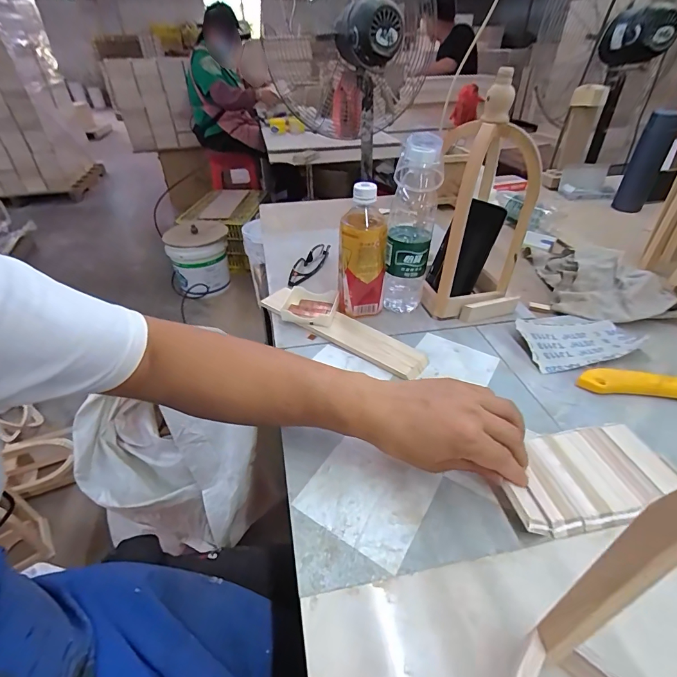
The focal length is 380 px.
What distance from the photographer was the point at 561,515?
12.88 inches

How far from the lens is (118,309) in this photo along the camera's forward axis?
0.35 m

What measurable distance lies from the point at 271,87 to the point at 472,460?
236.0cm

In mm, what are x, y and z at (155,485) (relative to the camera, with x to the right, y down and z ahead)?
(-349, 280, 716)

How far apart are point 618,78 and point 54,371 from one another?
1668 mm

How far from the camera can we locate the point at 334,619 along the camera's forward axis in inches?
10.73

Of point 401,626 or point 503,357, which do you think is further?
point 503,357

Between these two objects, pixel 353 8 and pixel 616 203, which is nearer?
pixel 616 203

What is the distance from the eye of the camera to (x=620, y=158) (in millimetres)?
2082

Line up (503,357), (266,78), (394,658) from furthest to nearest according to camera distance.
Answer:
(266,78) → (503,357) → (394,658)

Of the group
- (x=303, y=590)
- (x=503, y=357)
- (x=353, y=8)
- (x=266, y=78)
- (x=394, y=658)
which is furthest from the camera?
(x=266, y=78)

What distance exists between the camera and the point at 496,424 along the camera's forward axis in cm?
32.8

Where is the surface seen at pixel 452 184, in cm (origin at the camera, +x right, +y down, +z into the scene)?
(27.7, -37.6, 91.6)

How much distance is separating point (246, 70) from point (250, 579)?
8.388ft

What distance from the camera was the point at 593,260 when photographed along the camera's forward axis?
0.62 meters

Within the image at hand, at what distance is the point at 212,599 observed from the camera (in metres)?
0.38

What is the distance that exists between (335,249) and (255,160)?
2.13m

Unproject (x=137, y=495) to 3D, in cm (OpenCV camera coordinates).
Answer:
(-37.8, 29.5, 70.7)

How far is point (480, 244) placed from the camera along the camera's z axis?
2.063 feet

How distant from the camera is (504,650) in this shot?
0.25 m

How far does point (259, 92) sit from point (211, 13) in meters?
0.54

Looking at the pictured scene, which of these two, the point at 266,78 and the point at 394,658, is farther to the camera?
the point at 266,78

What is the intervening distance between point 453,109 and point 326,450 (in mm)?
2133
